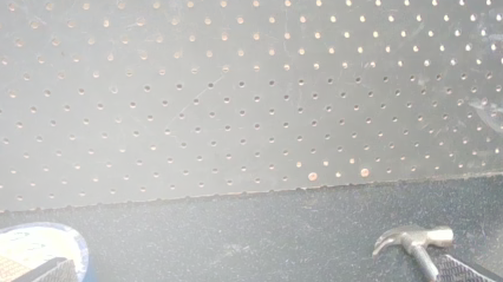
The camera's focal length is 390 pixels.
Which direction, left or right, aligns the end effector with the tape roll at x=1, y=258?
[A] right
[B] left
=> B
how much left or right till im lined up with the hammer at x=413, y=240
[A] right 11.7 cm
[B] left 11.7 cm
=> A
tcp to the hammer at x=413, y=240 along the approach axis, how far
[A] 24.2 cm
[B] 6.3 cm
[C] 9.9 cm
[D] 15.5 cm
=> D
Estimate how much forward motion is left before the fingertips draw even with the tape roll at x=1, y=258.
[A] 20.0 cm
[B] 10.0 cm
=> B
